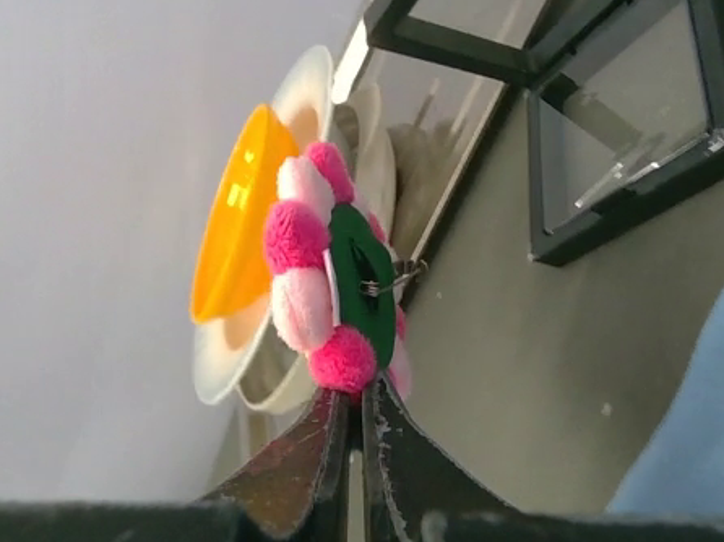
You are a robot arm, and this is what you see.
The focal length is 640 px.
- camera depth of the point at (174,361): 56.1 cm
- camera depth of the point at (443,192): 25.7 cm
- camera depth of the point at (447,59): 20.5 cm
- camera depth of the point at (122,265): 52.4 cm
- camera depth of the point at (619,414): 15.3 cm
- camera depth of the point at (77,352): 53.7 cm
